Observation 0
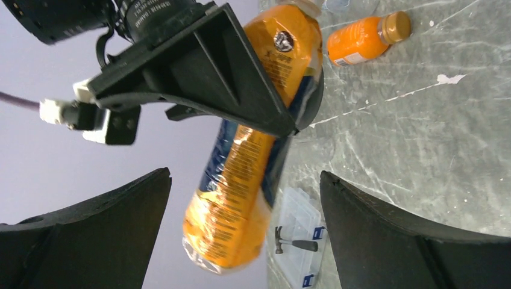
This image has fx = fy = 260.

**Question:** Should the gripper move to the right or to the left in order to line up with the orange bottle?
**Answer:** right

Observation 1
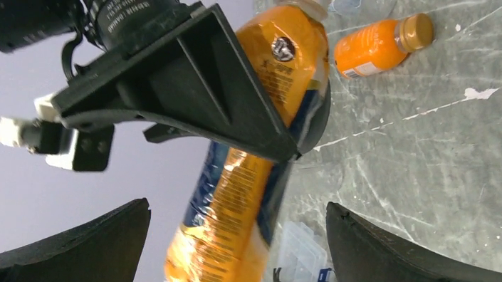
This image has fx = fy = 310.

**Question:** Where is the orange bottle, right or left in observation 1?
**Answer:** right

